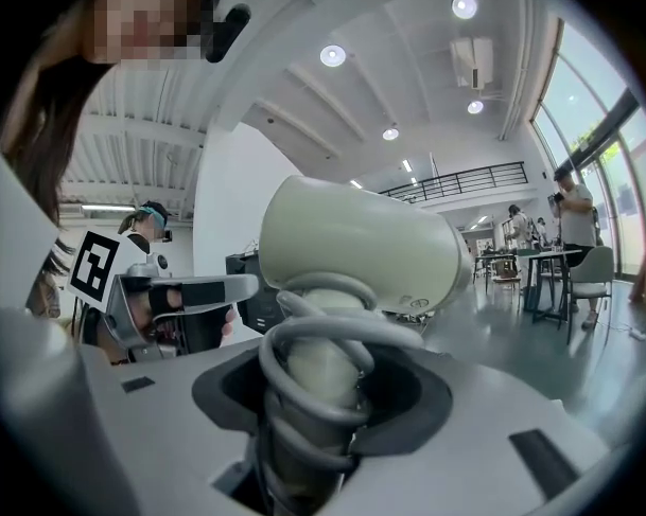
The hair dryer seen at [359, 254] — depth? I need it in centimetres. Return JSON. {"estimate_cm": 9}
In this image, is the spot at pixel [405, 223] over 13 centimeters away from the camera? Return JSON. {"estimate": false}
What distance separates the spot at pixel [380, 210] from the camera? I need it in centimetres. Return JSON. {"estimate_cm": 10}
